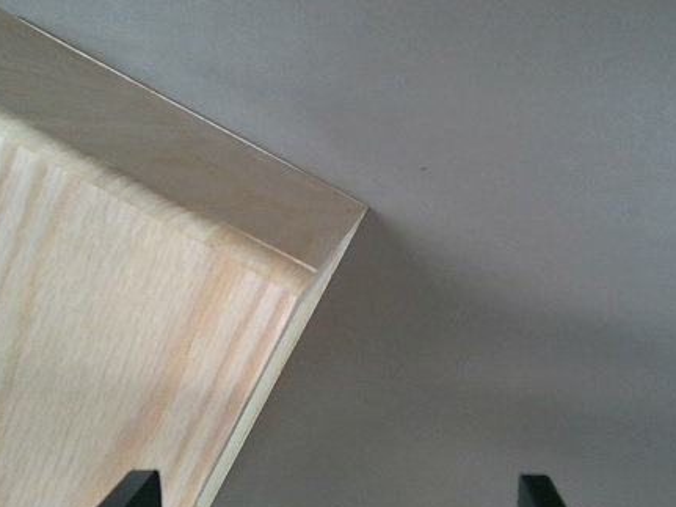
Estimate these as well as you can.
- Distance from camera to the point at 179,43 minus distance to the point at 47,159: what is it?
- ~25.8 centimeters
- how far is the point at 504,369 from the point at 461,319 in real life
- ~5.4 centimeters
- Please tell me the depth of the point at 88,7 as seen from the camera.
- ~46.7 centimeters
